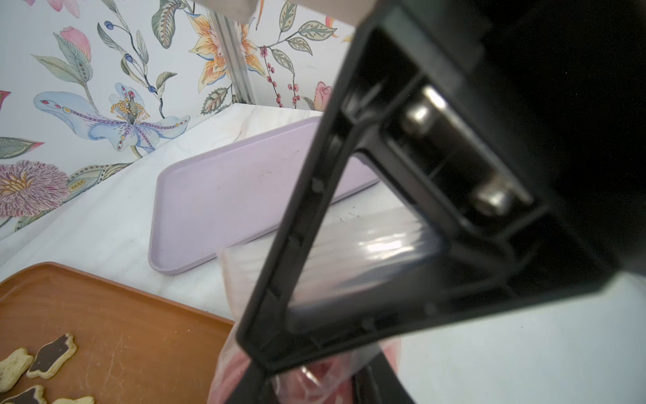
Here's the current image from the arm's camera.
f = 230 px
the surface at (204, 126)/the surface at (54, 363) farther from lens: The surface at (204, 126).
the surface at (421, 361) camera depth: 6.3 in.
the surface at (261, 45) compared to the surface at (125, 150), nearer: The surface at (125, 150).
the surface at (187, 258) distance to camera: 9.7 in.
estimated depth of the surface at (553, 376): 5.8 in.
